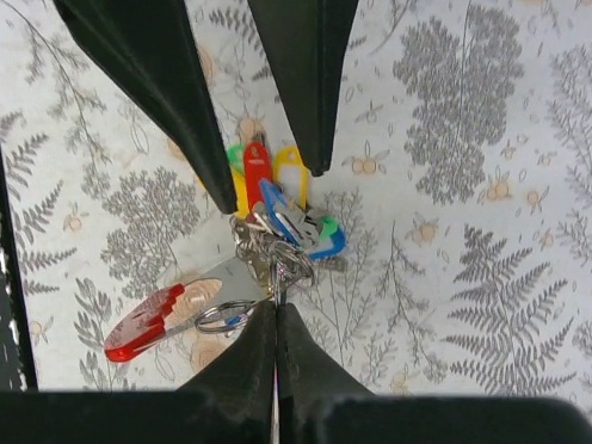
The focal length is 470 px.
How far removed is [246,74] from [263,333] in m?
0.225

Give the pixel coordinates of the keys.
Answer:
[278, 205]

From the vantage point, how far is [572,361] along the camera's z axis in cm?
34.4

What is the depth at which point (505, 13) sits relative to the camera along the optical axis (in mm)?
320

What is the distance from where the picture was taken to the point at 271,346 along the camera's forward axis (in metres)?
0.103

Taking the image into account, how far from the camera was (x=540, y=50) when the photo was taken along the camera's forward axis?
0.325 metres

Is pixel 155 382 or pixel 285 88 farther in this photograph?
pixel 155 382

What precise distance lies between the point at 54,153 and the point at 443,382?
304 millimetres

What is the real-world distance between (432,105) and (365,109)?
46mm

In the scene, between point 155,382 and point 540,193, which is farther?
point 540,193

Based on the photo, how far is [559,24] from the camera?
0.326 meters

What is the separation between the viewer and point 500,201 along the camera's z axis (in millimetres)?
328

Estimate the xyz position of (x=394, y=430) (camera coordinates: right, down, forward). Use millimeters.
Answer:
(7, 15, 32)

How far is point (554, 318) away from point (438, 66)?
19.8 centimetres

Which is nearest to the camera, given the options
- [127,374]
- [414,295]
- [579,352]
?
[127,374]

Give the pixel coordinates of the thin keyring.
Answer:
(223, 315)

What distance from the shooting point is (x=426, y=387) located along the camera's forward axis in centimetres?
33.0

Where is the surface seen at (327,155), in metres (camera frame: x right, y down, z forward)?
(0.010, -0.022, 0.158)

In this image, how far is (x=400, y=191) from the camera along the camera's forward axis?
0.318m
